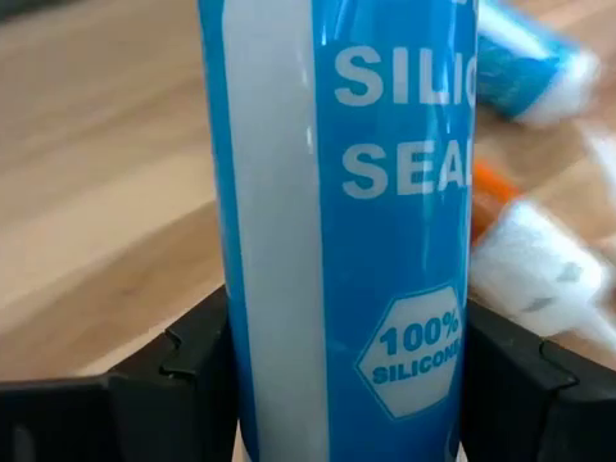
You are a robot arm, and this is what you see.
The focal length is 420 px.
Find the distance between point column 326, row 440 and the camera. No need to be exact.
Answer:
7 cm
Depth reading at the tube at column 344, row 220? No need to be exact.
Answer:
6 cm
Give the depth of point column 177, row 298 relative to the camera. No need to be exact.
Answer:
21 cm
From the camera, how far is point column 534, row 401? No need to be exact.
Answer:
6 cm
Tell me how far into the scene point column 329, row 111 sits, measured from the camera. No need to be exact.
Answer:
6 cm
